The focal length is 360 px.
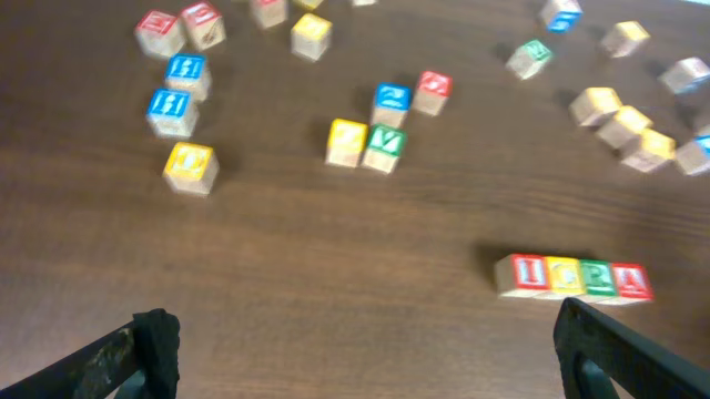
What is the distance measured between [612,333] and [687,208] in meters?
0.44

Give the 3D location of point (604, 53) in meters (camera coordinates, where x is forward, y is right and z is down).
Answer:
(0.486, 0.339, -0.200)

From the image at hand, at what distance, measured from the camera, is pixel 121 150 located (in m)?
0.32

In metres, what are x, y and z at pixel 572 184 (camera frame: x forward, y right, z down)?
(0.380, 0.231, -0.017)

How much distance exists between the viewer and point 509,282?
301 millimetres

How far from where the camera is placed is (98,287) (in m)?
0.27

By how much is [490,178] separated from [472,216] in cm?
5.1

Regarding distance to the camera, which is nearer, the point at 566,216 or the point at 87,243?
the point at 87,243

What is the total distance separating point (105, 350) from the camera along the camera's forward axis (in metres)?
0.07

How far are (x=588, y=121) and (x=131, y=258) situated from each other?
485 millimetres

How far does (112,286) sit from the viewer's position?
0.27 meters

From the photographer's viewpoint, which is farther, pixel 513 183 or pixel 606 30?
pixel 606 30

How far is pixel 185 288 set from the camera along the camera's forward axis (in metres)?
0.28

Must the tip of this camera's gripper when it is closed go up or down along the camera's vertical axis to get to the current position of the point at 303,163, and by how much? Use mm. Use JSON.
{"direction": "up", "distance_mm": 69}

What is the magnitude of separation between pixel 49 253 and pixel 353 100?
0.30 meters

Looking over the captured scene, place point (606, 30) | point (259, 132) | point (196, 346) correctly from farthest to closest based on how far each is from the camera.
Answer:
point (606, 30), point (259, 132), point (196, 346)

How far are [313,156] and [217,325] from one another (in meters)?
0.17

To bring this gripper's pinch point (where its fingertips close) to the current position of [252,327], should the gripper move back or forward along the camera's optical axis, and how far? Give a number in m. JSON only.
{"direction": "forward", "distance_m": 0.181}

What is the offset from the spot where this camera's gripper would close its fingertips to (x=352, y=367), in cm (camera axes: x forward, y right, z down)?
(17.9, -0.1, 9.4)

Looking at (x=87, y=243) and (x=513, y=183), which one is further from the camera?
(x=513, y=183)

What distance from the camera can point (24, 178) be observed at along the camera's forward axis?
0.982 feet

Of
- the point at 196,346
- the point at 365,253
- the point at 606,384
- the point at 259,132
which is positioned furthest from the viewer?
the point at 259,132

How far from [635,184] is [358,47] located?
0.35 meters

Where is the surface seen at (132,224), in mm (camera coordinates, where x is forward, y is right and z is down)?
(296, -184, 20)

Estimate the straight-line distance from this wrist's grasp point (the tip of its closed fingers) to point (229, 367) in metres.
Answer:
0.21

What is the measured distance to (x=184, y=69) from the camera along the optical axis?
0.34 m

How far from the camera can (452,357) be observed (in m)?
0.29
